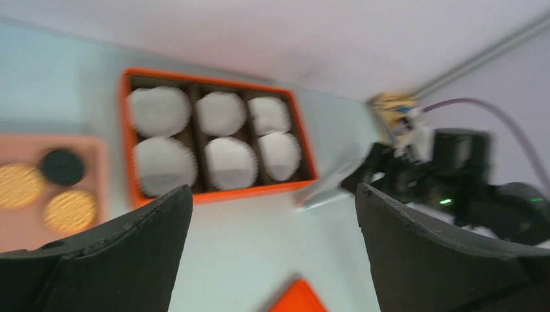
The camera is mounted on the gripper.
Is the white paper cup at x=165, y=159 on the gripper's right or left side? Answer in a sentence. To center on the white paper cup at x=165, y=159, the arm must translate left.
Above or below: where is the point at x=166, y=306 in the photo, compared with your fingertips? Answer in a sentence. In the photo, the point at x=166, y=306 is below the fingertips.
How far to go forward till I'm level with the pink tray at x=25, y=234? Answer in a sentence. The axial distance from the jaws to the pink tray at x=25, y=234 is 45 mm.
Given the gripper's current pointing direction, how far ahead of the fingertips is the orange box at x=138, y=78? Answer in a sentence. The approach depth from the fingertips to the orange box at x=138, y=78 is about 275 mm.
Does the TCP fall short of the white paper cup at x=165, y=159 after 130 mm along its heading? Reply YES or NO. YES
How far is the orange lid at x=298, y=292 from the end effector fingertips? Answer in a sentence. From the end effector fingertips to the orange lid at x=298, y=292 it is 395 mm.
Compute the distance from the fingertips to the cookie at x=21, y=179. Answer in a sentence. The gap between the jaw tips and the cookie at x=21, y=179 is about 322 mm.
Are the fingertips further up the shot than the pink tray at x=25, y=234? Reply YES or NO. YES.
